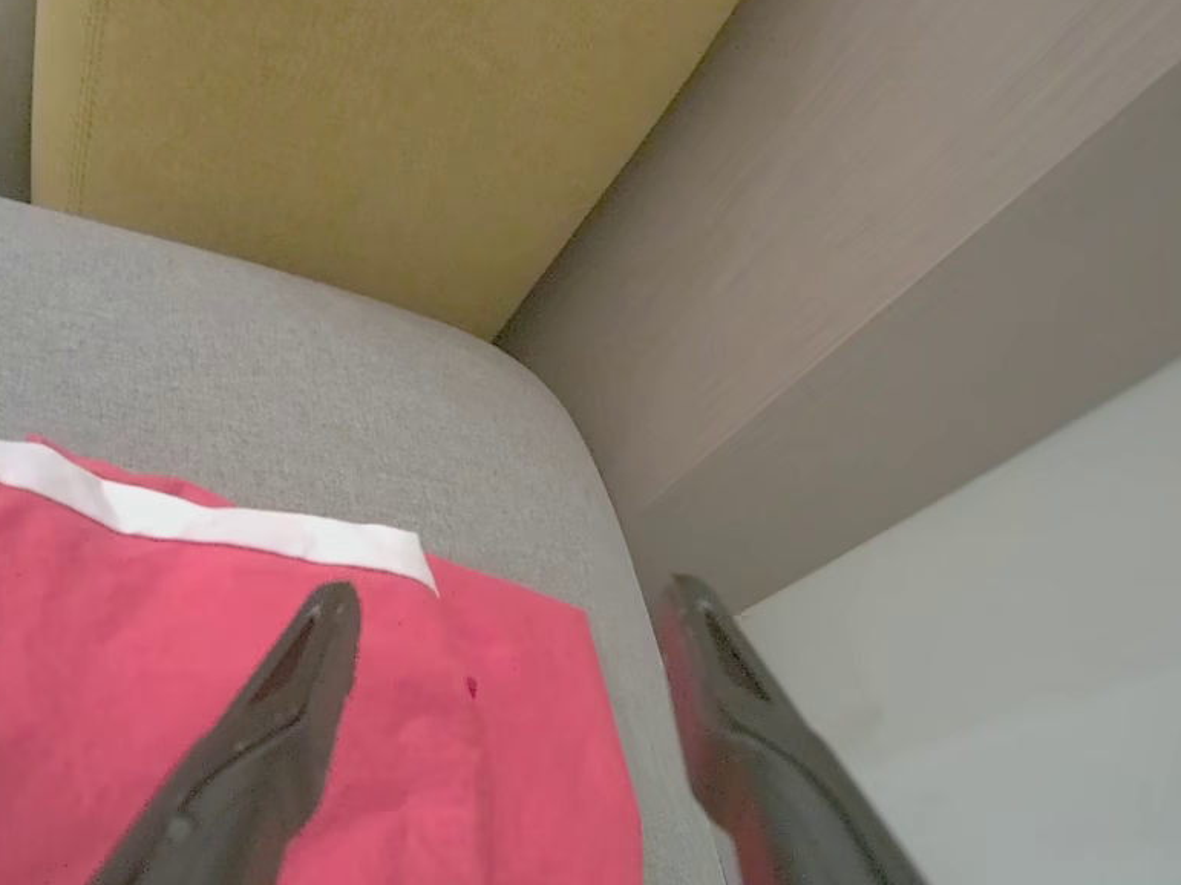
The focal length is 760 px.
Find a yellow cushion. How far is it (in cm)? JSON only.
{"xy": [350, 103], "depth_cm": 36.1}
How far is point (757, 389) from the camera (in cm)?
37.5
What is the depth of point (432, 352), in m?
0.422
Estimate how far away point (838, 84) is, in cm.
34.1
